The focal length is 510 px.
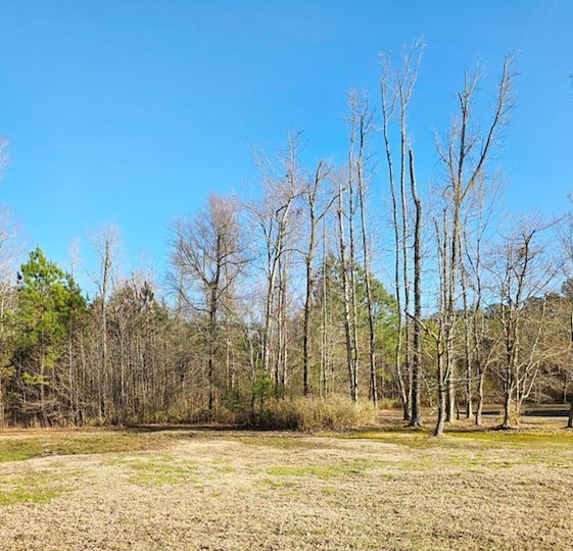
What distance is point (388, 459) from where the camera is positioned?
9.13 meters

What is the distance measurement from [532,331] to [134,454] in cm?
1654

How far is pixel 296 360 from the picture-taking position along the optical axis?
22968 millimetres

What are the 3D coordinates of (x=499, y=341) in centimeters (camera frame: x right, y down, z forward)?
(683, 212, 1657)

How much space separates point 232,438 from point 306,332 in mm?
4552

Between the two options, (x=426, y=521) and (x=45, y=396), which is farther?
(x=45, y=396)

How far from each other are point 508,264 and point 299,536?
1310 centimetres

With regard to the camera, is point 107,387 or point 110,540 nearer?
point 110,540

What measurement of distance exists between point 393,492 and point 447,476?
1418 mm

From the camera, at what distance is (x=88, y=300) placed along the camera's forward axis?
2257 centimetres

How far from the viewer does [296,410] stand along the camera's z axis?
48.6ft

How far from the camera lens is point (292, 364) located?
876 inches

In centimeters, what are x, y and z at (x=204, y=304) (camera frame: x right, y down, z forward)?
(-349, 125, 2173)

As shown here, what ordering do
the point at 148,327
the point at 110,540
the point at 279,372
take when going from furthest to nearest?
the point at 148,327
the point at 279,372
the point at 110,540

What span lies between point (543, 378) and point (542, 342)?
219cm

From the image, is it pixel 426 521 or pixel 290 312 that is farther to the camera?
pixel 290 312

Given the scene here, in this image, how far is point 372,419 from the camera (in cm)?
1618

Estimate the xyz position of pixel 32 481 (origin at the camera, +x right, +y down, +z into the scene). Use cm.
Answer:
(-359, 291, 706)

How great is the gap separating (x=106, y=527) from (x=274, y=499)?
198cm

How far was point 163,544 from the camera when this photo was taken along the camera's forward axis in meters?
4.37

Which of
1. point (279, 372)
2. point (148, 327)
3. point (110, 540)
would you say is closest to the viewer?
point (110, 540)

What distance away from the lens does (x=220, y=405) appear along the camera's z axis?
61.9ft

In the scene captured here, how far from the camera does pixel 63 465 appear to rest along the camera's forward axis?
334 inches
